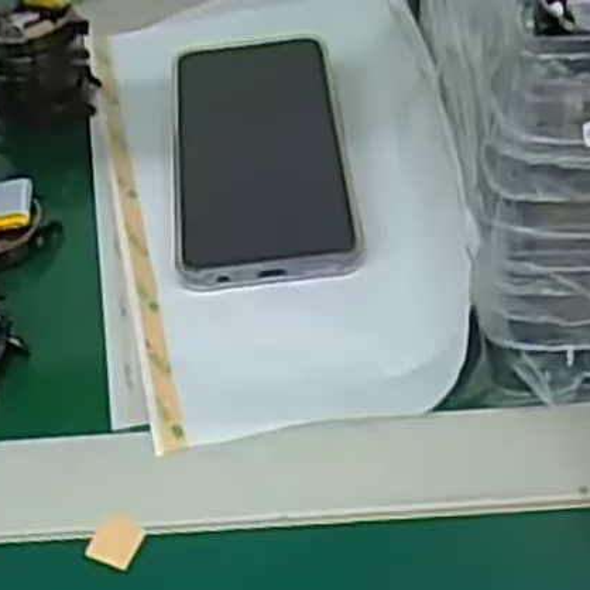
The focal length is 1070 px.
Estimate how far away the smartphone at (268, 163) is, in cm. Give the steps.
Edge pixels: (268, 42), (268, 283)
True span across the line of sight ~ 11.0 cm
Apparent span = 283 - 42 = 241 px
Distance from the camera = focal length * true span / apparent span = 1070 * 11.0 / 241 = 48.8 cm
